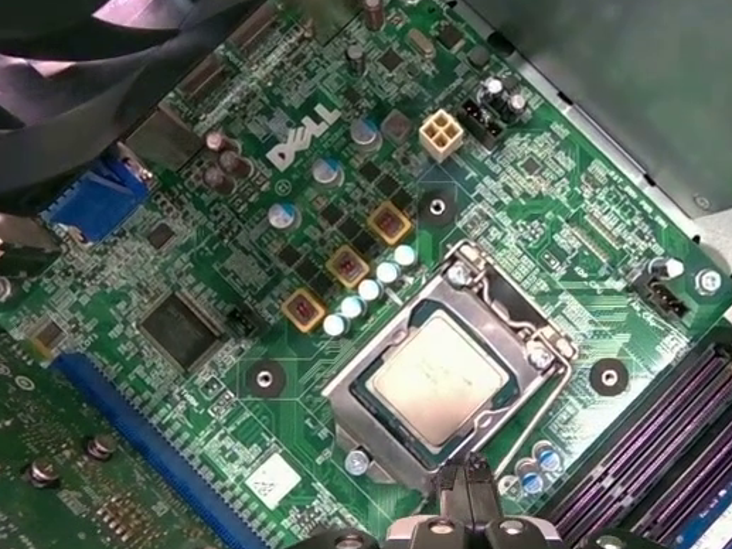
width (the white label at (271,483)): 1.3cm
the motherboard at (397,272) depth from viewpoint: 17.0cm
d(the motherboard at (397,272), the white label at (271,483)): 7.5cm
